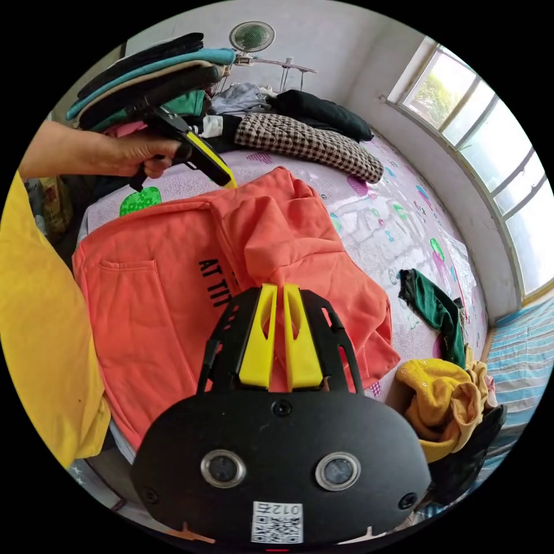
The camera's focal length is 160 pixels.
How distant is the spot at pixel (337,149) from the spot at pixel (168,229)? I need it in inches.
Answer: Roughly 23.5 inches in a straight line.
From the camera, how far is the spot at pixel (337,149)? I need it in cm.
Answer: About 44.0 centimeters.
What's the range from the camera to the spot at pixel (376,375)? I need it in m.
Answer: Estimated at 0.274 meters.
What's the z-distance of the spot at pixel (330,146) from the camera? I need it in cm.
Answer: About 43.4 centimeters.
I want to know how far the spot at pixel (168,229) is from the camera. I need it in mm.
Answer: Approximately 299 millimeters.
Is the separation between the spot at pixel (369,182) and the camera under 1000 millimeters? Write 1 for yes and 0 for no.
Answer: 1
